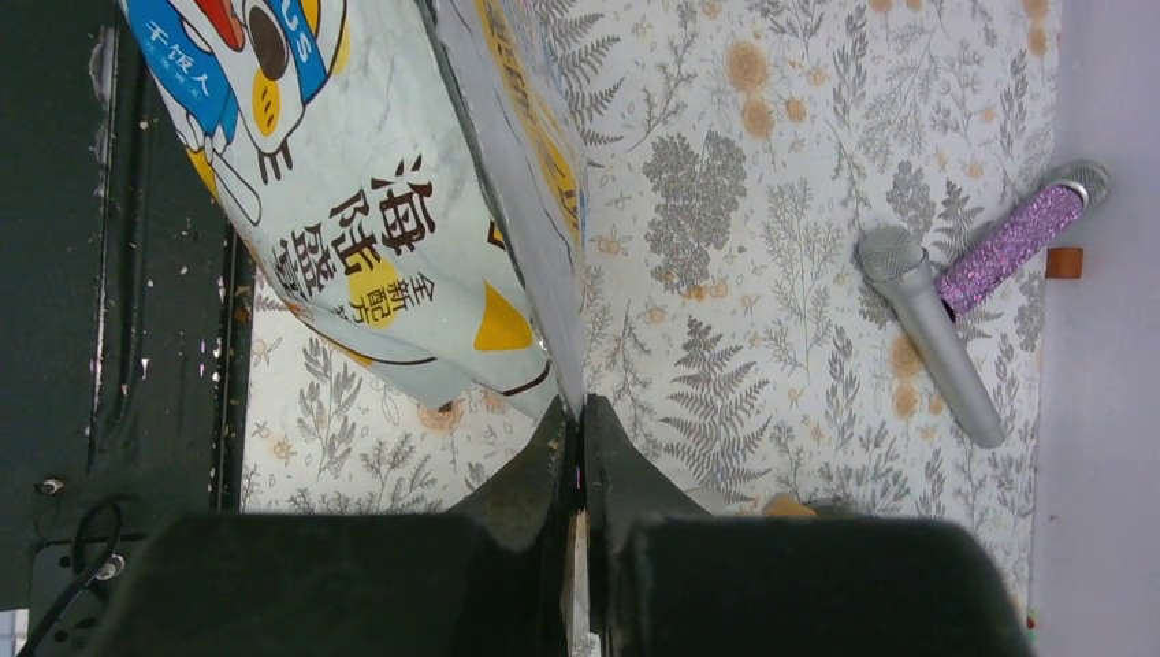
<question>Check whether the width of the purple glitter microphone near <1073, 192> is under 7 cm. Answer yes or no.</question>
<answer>yes</answer>
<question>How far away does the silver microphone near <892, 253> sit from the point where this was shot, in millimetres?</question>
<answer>473</answer>
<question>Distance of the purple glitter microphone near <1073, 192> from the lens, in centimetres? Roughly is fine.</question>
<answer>54</answer>
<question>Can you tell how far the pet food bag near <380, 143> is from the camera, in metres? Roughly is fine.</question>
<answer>0.17</answer>
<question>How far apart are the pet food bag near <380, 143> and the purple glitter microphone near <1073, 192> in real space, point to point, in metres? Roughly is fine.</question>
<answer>0.64</answer>
